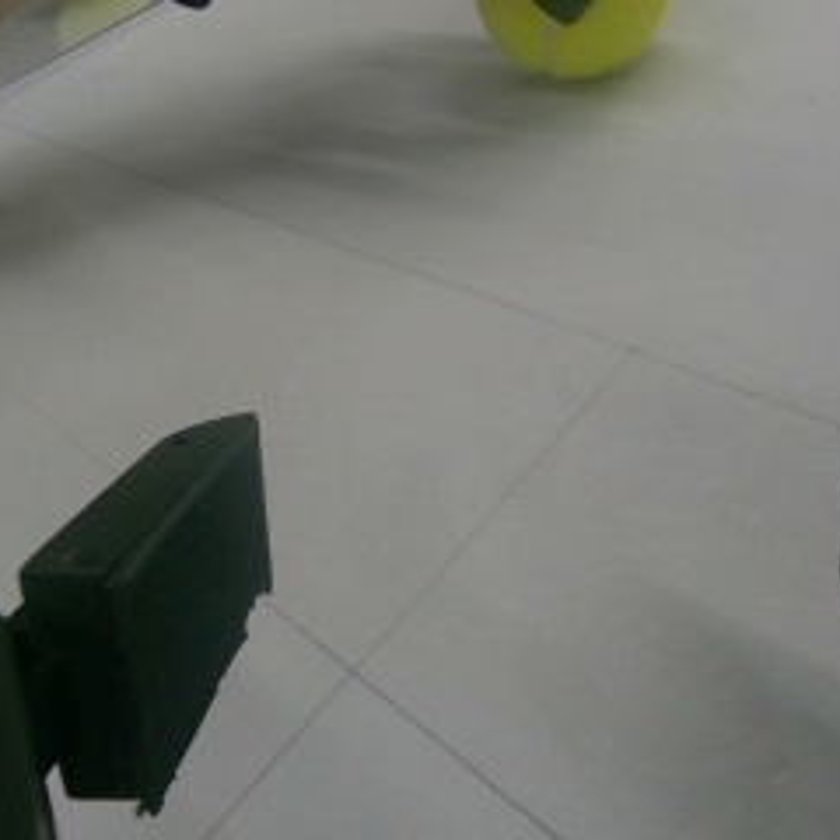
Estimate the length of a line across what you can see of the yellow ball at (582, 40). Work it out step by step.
Physical size ~ 5.0 cm
Edge pixels: (495, 40), (649, 40)
Apparent size = 649 - 495 = 154 px
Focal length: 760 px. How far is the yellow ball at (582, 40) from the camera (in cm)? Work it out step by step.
Distance = focal length * physical size / apparent size = 760 * 5.0 / 154 = 24.7 cm
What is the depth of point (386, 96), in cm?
29.5
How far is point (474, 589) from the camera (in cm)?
14.3
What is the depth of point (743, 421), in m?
0.156
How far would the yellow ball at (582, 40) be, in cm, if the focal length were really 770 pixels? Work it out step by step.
Distance = focal length * physical size / apparent size = 770 * 5.0 / 154 = 25.0 cm
